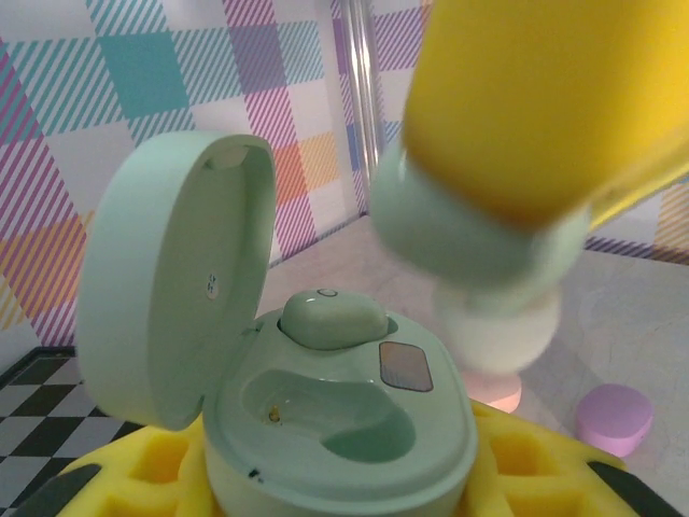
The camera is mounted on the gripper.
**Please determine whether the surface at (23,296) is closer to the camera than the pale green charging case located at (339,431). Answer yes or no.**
no

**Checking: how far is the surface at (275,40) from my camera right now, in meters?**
0.634 meters

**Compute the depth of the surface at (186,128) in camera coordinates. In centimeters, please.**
55.2 centimeters

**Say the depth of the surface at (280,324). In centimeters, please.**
8.2 centimeters

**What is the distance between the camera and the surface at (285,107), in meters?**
0.672 meters

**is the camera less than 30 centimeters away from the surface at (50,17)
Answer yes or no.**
no

